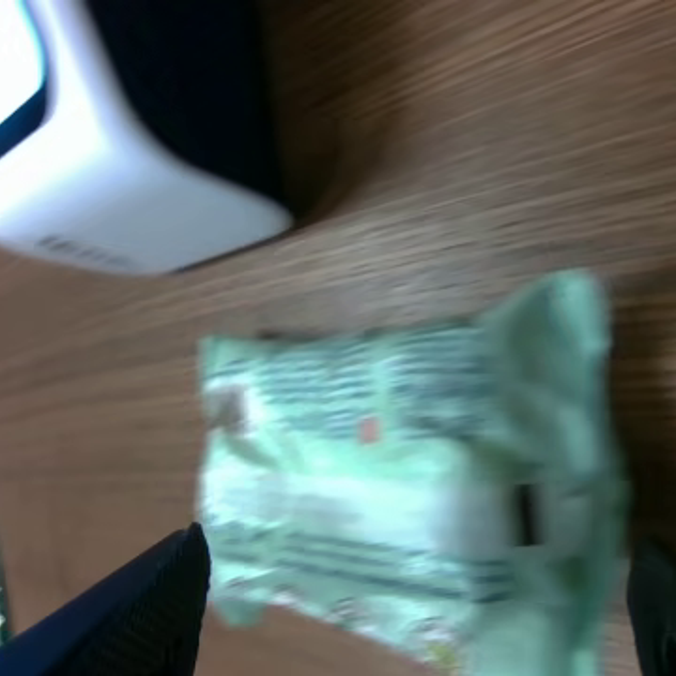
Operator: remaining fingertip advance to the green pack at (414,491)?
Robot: Only counting the approach direction, the green pack at (414,491) is forward of the fingertip plane by 2.1 cm.
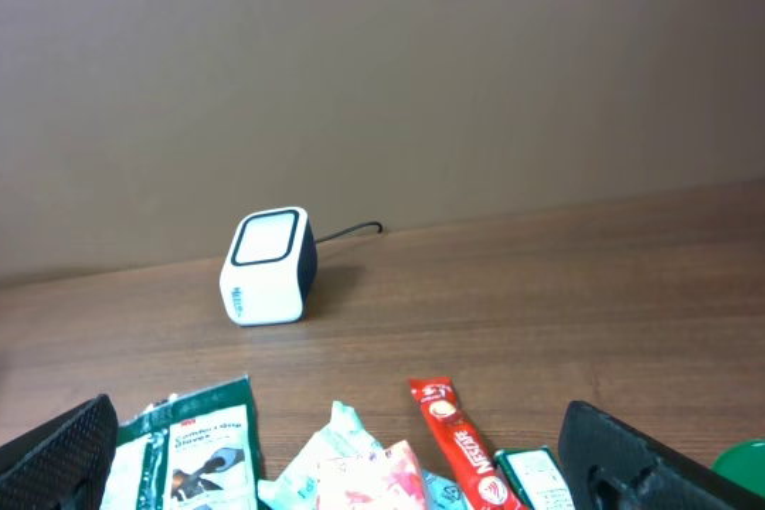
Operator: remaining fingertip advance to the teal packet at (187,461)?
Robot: Only counting the approach direction, the teal packet at (187,461) is forward of the fingertip plane by 16.3 cm.
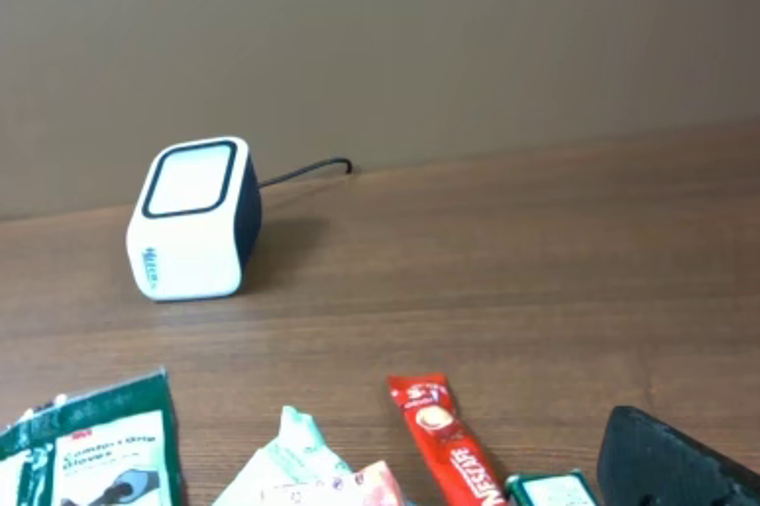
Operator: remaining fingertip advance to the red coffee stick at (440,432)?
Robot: Only counting the approach direction, the red coffee stick at (440,432) is forward of the fingertip plane by 15.2 cm.
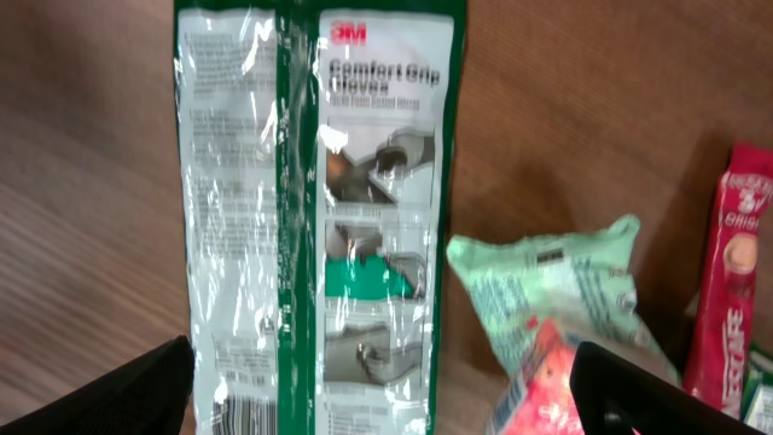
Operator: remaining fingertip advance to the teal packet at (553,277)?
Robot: Only counting the approach direction, the teal packet at (553,277) is forward of the fingertip plane by 6.4 cm.
